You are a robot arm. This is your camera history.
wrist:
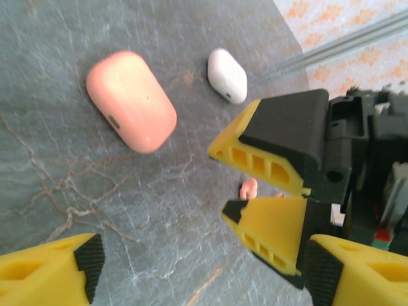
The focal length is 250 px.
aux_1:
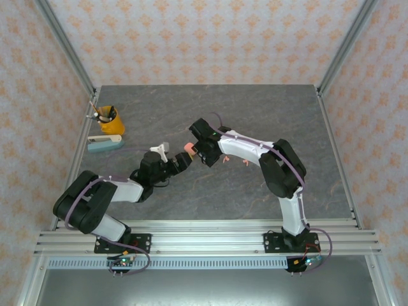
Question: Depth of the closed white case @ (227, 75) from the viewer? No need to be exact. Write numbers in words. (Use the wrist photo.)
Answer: Ten inches

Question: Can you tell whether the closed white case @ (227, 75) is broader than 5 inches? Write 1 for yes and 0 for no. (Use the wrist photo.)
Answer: 0

